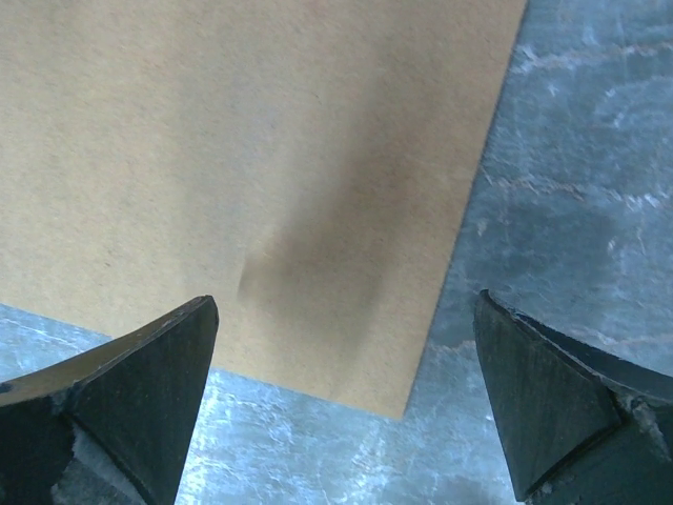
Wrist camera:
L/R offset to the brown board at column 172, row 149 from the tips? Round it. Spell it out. left two inches
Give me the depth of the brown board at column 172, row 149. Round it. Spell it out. six inches
